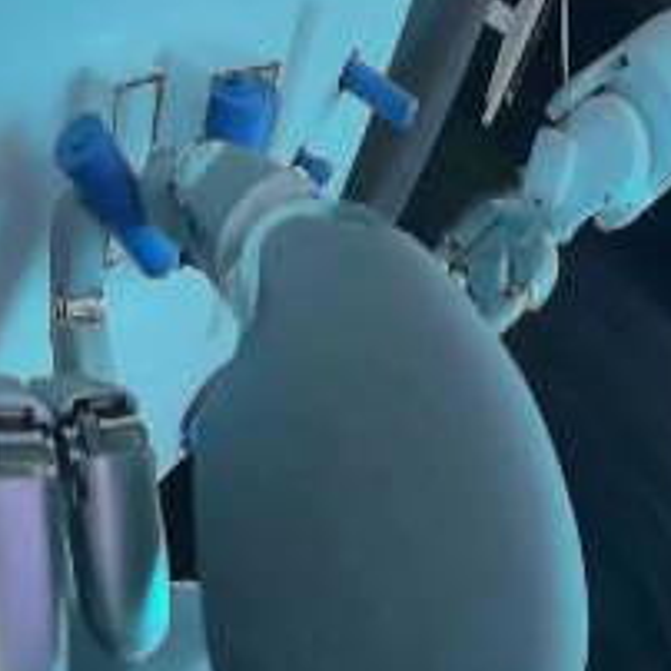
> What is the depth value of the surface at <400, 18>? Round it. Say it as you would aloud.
Thirty centimetres.
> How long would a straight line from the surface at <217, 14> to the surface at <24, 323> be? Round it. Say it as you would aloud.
Eleven centimetres.
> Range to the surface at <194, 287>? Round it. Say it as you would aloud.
Twenty-three centimetres.
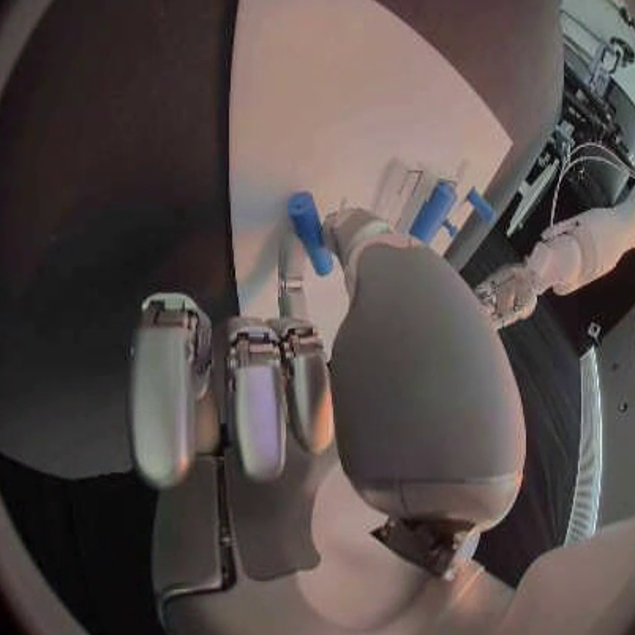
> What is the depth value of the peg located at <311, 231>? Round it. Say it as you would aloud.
Twelve centimetres.
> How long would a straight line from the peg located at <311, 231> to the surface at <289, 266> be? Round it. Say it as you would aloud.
Three centimetres.
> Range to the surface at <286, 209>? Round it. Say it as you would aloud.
Eleven centimetres.
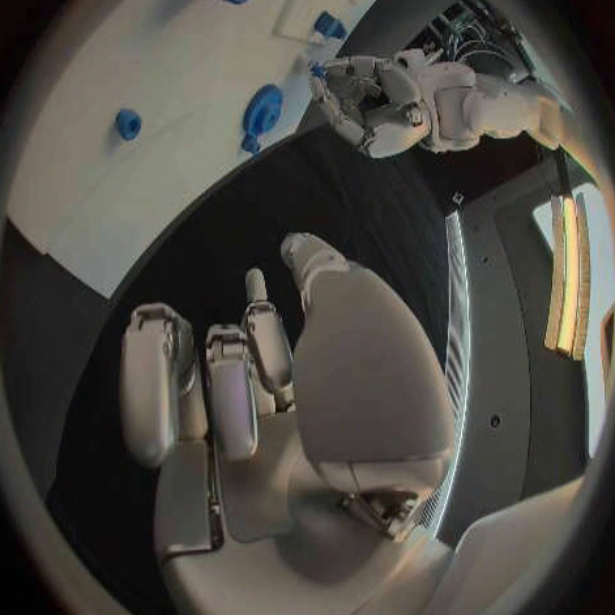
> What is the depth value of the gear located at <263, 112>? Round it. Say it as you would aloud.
Sixteen centimetres.
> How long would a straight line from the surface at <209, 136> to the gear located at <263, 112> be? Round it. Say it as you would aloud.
Seven centimetres.
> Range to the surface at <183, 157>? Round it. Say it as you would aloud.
Twelve centimetres.
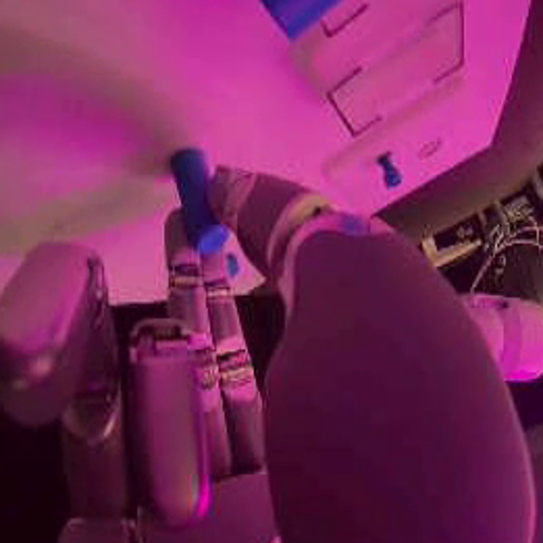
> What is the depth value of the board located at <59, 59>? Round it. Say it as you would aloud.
Seven centimetres.
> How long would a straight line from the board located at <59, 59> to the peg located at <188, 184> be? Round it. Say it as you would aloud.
Six centimetres.
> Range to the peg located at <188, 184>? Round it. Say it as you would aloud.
Twelve centimetres.
